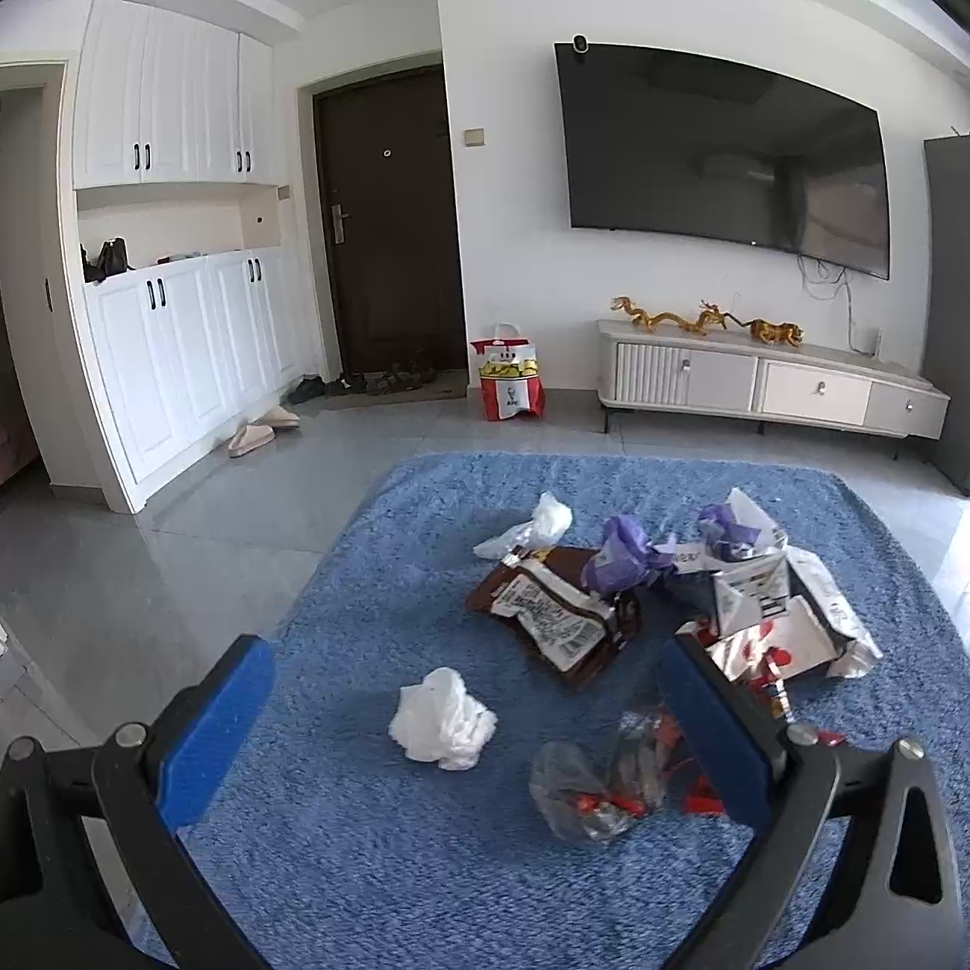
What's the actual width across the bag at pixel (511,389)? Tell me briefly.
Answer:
Probably around 0.24 metres.
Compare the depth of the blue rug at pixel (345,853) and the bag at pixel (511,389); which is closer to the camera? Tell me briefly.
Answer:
The nearer one is the blue rug.
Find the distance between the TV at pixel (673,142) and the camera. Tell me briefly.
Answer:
1.25 metres from the camera.
